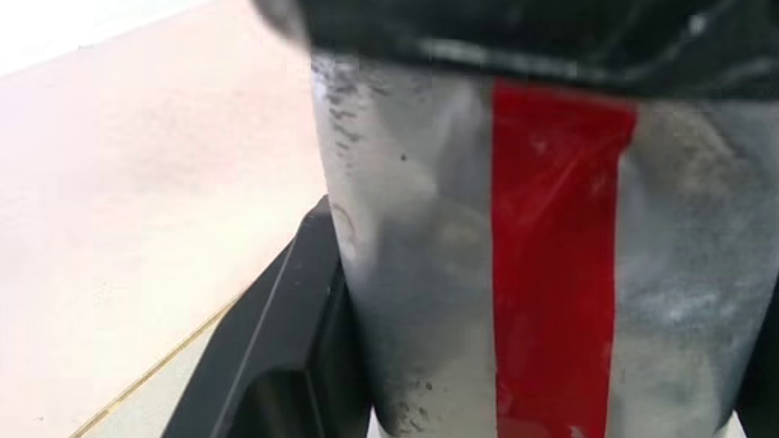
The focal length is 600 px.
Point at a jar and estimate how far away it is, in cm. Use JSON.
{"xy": [556, 298], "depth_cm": 5.8}
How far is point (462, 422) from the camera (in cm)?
6.6
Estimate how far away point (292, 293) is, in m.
0.064
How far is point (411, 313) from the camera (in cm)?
6.1
